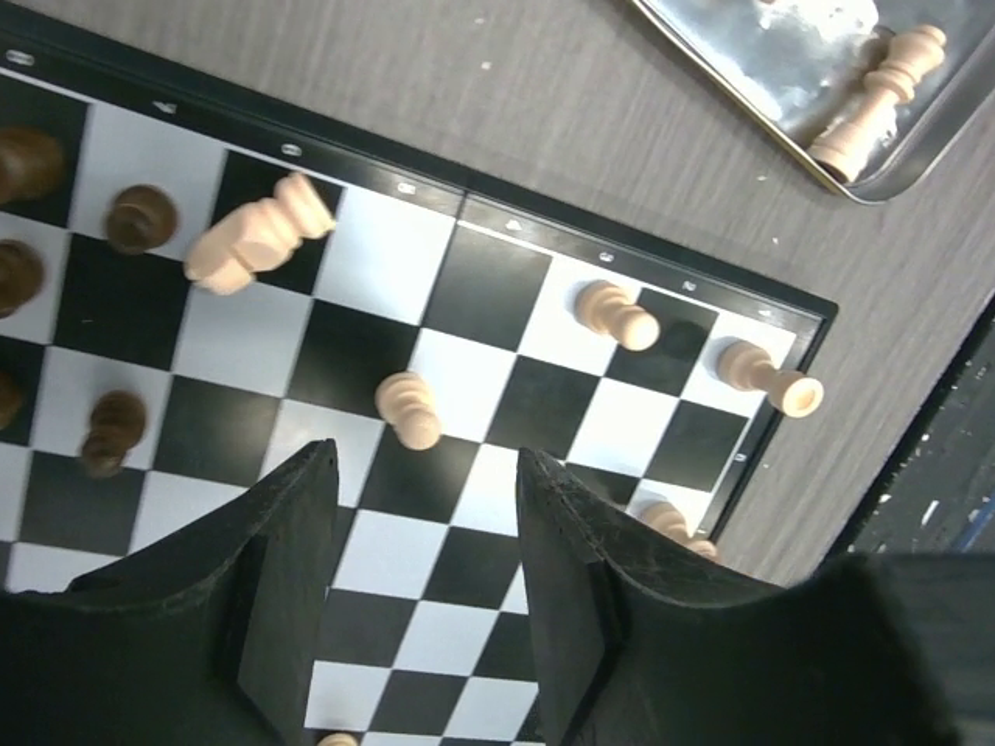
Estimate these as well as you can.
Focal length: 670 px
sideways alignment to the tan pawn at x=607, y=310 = Right by 2.1in.
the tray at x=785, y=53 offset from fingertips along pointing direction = 5.0in.
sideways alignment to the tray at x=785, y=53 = Right by 4.4in.
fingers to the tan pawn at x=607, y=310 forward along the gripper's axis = 2.3in.
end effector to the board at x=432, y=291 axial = 2.5in.
